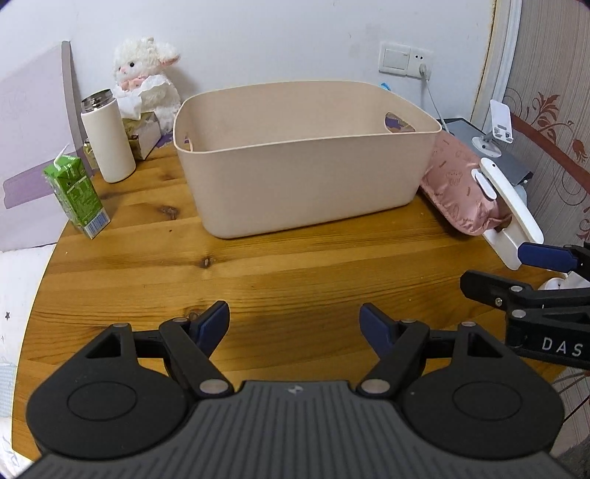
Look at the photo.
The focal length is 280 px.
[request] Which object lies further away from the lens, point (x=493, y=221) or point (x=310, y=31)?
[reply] point (x=310, y=31)
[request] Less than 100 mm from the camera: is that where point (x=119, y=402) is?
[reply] yes
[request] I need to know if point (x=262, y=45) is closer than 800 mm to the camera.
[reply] yes
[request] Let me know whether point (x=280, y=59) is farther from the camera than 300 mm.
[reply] yes
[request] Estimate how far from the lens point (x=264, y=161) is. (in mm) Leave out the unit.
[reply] 226
